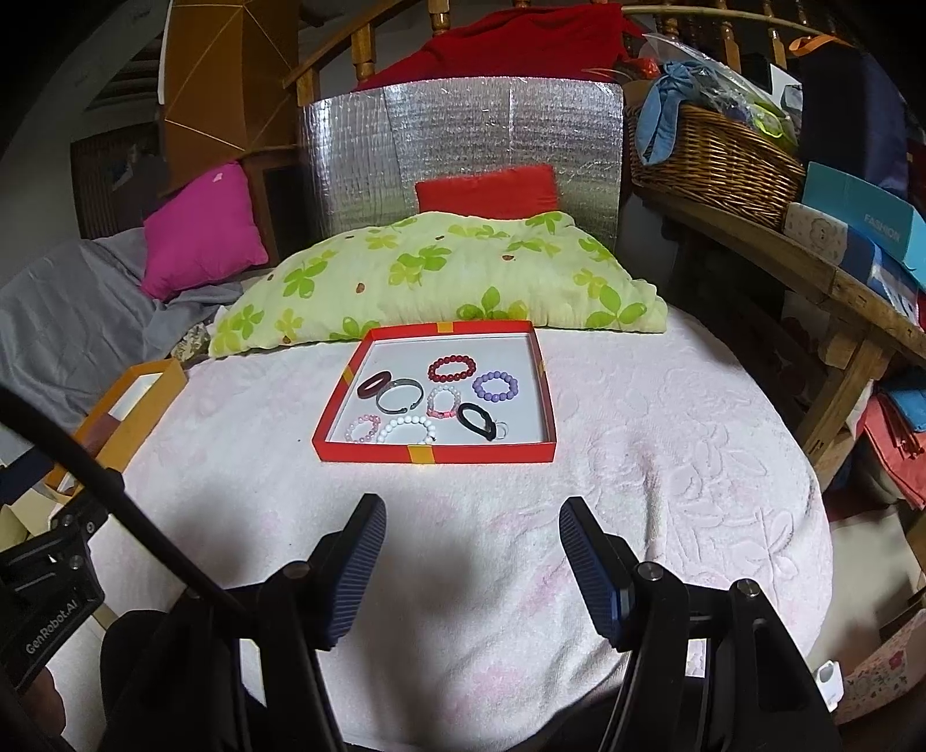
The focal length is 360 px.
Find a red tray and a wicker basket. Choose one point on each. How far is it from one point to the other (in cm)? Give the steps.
Red tray: pixel (434, 454), depth ≈ 36.4 cm
Wicker basket: pixel (715, 157), depth ≈ 44.2 cm
Gap across the image ≈ 75.5 cm
Depth gap = 44.2 − 36.4 = 7.8 cm
Straight-line distance = √(gap across the image² + depth gap²) = √(75.5² + 7.8²) = 75.9 cm
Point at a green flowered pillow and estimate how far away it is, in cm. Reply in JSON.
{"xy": [440, 278], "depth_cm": 56.1}
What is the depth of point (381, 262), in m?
0.587
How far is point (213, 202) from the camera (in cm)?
65.9
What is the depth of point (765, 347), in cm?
66.1
